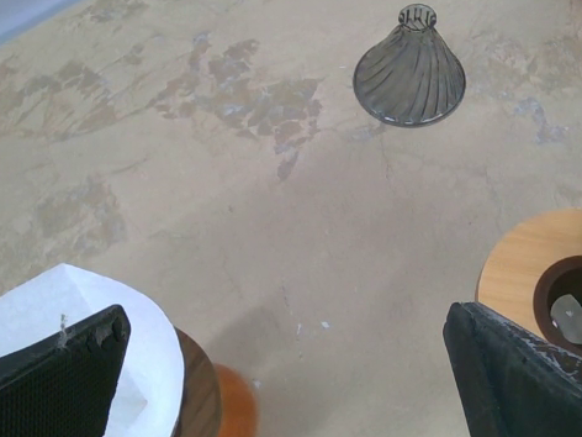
[request] Let me know the depth of the surface at column 380, row 148. (in millimeters)
[reply] approx. 493 mm
[request] Depth reading at the surface at column 500, row 421? (in millimeters)
[reply] approx. 118 mm
[request] What is the range offset of the surface at column 77, row 161 behind the surface at column 122, row 340? (in millimeters)
[reply] approx. 386 mm
